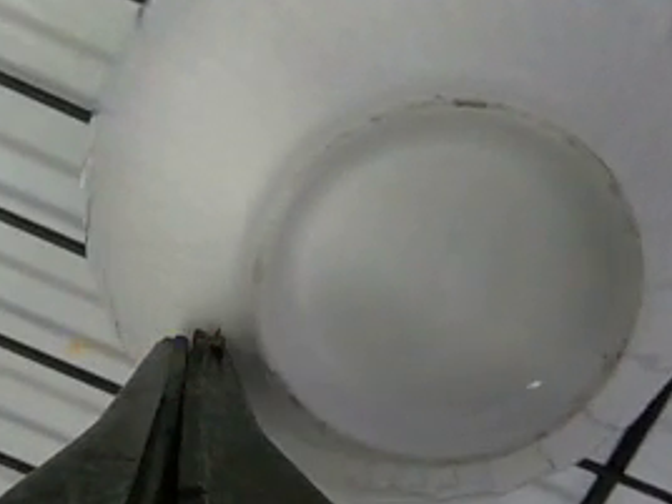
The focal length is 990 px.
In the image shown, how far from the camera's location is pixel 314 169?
0.438 feet

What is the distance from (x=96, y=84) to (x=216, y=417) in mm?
119

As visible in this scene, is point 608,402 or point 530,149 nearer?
point 530,149

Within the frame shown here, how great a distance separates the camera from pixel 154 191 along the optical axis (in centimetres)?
14.7

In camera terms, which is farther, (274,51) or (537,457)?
(537,457)

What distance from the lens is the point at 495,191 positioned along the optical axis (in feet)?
0.440

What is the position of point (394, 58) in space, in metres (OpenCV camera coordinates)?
(0.008, -0.026, 0.136)

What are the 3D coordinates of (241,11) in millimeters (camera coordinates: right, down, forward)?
(-14, -35, 143)

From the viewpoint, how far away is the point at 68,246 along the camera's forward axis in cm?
21.9

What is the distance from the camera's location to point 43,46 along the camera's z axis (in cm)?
20.5

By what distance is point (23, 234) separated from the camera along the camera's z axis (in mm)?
217

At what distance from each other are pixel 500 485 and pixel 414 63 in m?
0.073

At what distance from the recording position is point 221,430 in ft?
0.346

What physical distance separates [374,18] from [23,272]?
4.65 inches

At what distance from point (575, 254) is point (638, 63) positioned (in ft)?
0.105

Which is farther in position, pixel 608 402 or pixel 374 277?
pixel 608 402

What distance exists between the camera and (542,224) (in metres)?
0.135

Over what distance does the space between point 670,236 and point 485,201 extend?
3.5 cm

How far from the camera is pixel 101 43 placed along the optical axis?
20.6cm

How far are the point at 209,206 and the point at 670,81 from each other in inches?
2.79

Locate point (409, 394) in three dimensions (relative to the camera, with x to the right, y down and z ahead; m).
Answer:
(0.010, 0.020, 0.140)
